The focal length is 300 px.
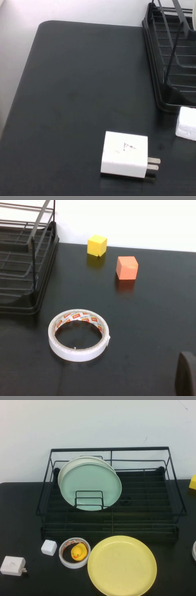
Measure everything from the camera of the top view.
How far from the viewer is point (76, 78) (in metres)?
0.51

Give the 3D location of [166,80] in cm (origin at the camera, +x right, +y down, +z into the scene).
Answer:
(10.4, -2.7, 45.4)

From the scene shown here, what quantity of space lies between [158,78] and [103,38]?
0.612 feet

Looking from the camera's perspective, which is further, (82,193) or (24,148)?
(24,148)

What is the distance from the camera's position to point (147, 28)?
0.64m

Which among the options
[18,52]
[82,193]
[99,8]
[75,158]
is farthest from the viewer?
[18,52]

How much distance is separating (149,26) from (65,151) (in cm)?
36.1

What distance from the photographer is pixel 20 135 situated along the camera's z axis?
0.40m

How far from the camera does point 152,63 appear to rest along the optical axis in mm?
541

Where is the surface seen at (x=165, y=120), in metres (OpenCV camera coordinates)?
(0.098, 0.033, 0.438)

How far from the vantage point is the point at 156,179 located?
1.169 feet

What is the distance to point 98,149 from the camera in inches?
15.35

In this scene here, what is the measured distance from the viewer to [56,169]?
1.189 feet

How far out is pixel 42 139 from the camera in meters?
0.40

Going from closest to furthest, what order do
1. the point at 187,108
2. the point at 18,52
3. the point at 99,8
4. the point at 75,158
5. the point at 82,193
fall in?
1. the point at 82,193
2. the point at 75,158
3. the point at 187,108
4. the point at 99,8
5. the point at 18,52

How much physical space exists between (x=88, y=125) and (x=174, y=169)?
13.0 centimetres

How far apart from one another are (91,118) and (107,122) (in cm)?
2.3

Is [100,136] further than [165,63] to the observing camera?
No

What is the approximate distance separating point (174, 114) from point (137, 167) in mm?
135

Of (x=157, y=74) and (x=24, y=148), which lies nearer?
(x=24, y=148)

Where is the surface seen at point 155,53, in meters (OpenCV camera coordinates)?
(0.103, -0.080, 0.545)

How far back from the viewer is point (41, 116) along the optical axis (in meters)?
0.43

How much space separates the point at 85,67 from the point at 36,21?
24.9cm
